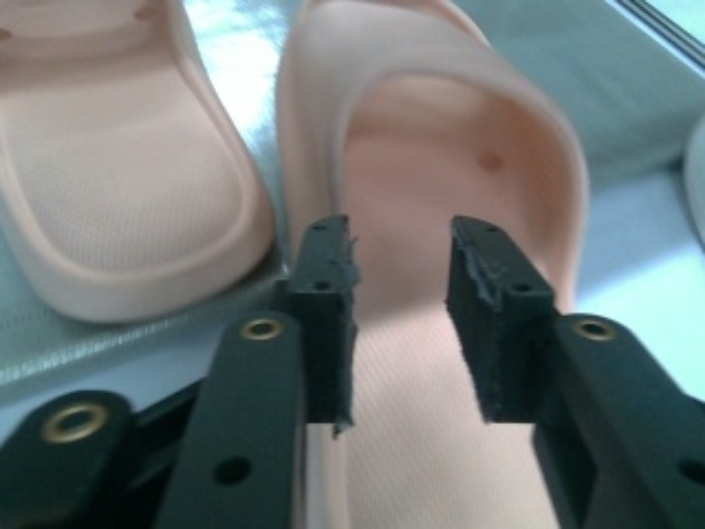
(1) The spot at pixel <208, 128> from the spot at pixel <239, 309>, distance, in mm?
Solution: Around 72 millimetres.
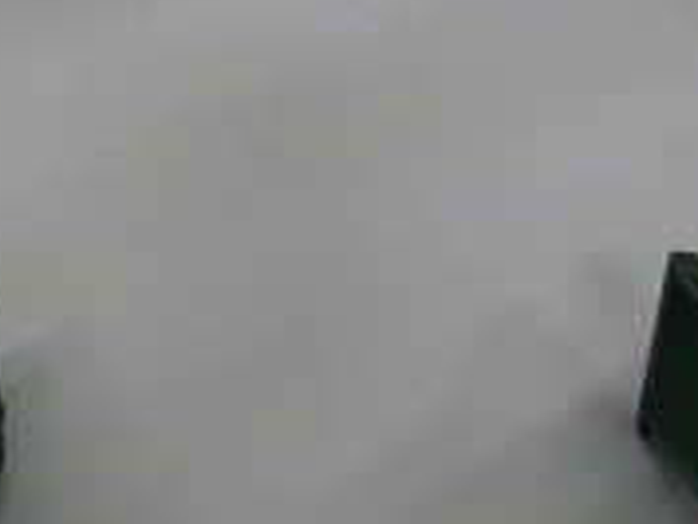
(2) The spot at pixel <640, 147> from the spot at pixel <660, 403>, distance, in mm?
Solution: Around 51 millimetres.
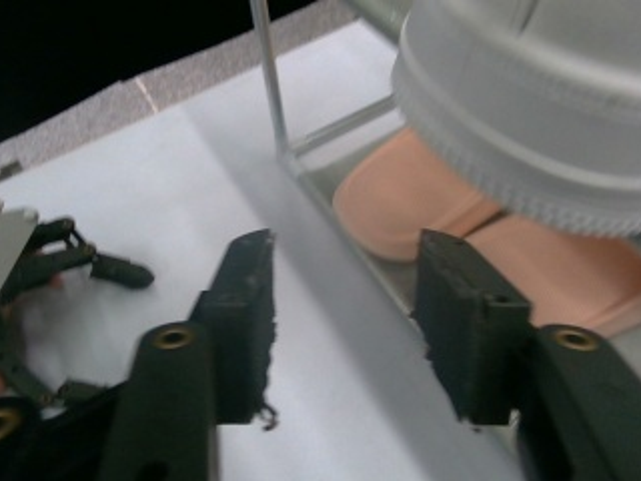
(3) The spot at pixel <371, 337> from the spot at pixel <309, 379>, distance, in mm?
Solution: Around 48 millimetres.
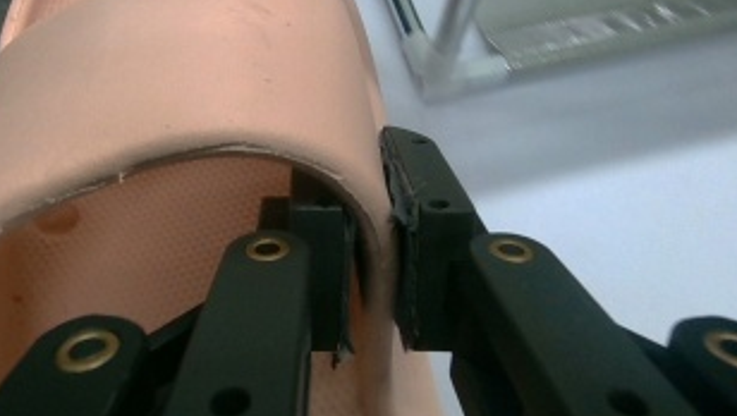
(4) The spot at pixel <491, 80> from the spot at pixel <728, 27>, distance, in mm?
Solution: Around 110 millimetres.
